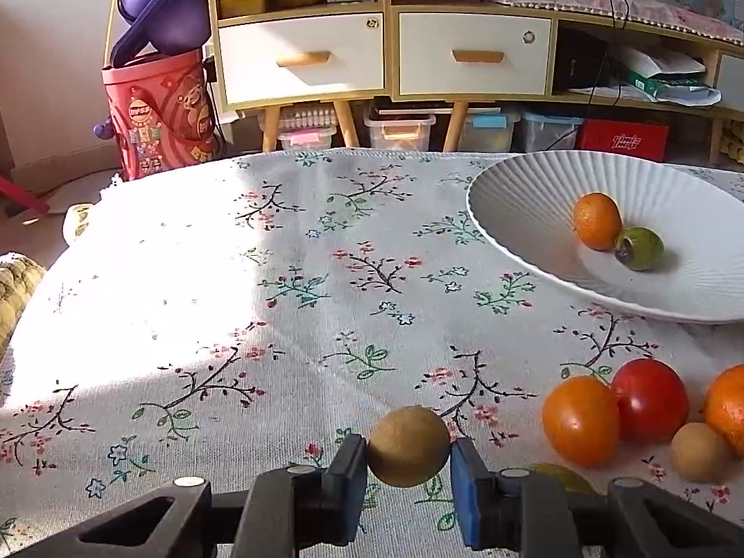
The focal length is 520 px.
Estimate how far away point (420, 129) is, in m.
1.218
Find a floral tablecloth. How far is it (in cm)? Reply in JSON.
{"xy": [257, 300], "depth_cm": 27.9}
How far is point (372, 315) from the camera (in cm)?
27.0
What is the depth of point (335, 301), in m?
0.280
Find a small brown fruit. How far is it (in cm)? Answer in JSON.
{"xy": [410, 446], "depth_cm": 14.6}
